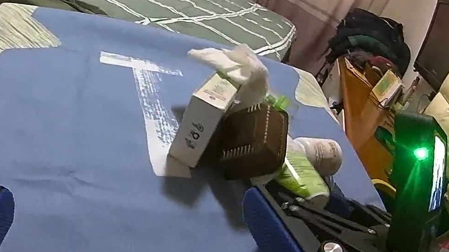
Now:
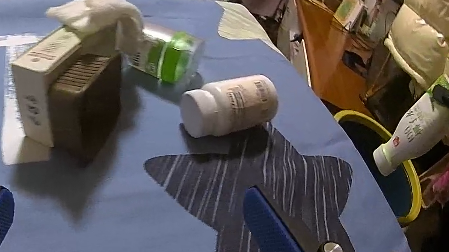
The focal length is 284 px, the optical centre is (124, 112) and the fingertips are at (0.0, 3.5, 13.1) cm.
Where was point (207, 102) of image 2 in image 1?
[300, 151]
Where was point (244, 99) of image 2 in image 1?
[322, 153]
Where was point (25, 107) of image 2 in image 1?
[187, 131]
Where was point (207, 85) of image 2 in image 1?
[299, 138]
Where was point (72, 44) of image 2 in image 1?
[233, 91]
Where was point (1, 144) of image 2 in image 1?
[149, 157]
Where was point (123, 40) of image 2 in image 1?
[255, 94]
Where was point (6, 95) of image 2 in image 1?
[145, 114]
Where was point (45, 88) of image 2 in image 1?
[218, 122]
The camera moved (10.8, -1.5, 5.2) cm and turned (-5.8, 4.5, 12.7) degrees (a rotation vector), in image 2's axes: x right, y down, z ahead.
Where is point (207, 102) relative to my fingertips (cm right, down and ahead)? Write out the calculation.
In image 1: (300, 151)
Lens distortion: too large to triangulate
Estimated depth ≈ 21.9 cm
Right of the camera ≈ 6.6 cm
Down from the camera ≈ -0.8 cm
From the fingertips = (right, down, depth) − fingertips = (6.6, -0.8, 21.9) − (0.0, 3.5, 13.1) = (6.6, -4.3, 8.8) cm
Between the fingers? no
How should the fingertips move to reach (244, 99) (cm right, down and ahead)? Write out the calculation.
In image 1: (322, 153)
Lens distortion: too large to triangulate
Estimated depth ≈ 22.3 cm
Right of the camera ≈ 10.0 cm
Down from the camera ≈ -1.1 cm
From the fingertips = (right, down, depth) − fingertips = (10.0, -1.1, 22.3) − (0.0, 3.5, 13.1) = (10.0, -4.6, 9.2) cm
Between the fingers? no
